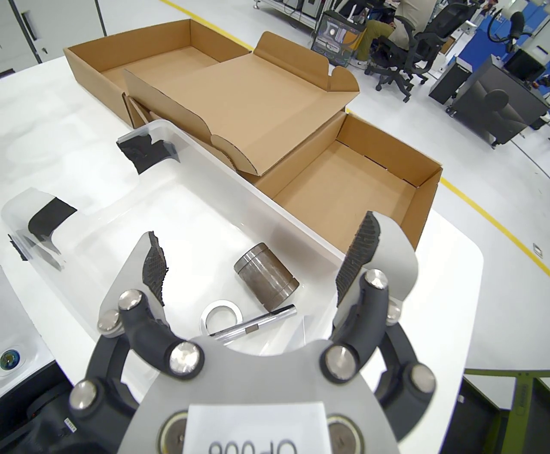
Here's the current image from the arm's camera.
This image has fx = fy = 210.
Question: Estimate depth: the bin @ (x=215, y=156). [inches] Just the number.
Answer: 9.9

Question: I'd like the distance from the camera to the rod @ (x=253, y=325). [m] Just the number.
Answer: 0.246

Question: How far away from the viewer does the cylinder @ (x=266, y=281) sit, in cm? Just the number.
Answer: 24.1

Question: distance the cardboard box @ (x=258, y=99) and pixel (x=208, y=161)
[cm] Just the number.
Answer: 19.0

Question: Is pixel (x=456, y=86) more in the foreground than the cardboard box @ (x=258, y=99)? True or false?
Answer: False

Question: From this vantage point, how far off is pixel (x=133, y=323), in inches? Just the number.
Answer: 2.7

